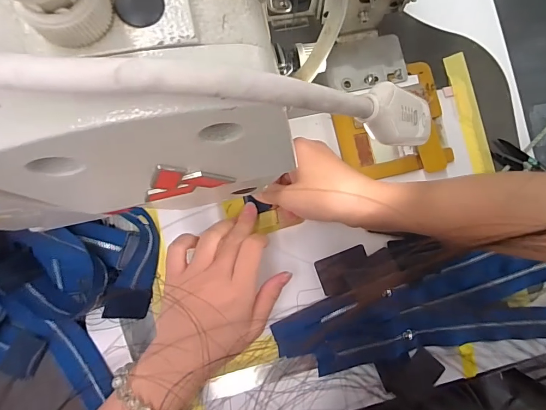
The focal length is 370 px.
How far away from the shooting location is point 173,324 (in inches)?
12.01

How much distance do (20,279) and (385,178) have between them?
1.080 ft

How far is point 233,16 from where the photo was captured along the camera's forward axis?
0.368ft

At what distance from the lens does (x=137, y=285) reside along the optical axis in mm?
344

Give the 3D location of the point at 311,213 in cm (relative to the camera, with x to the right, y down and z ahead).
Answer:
(3.2, 0.7, 28.8)

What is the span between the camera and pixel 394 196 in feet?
0.86

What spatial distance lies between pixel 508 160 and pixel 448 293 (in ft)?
0.51

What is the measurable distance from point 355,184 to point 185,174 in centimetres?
15.9

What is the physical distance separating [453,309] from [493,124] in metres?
0.20

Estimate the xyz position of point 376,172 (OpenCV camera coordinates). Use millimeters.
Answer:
(105, -33, 357)

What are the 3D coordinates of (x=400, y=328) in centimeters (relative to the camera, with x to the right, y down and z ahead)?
(12.6, 12.1, 34.5)

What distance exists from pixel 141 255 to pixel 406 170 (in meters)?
0.26

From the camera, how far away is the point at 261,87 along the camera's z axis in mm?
101

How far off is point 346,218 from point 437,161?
0.450 ft

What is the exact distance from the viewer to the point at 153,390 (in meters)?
0.29

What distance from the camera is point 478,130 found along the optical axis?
36.6 cm

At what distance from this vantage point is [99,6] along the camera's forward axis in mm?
101

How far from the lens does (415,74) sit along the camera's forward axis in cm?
36.4
